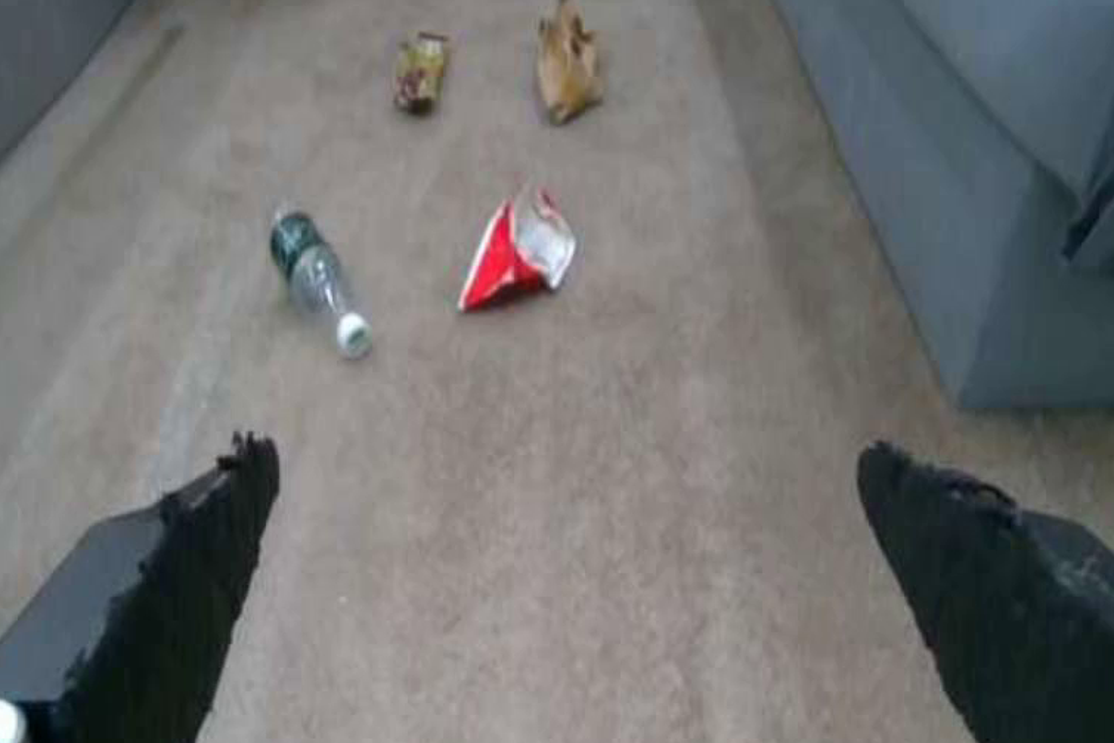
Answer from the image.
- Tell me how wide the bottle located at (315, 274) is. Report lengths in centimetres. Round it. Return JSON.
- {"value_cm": 6}
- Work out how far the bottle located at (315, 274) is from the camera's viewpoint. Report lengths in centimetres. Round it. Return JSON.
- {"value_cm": 75}
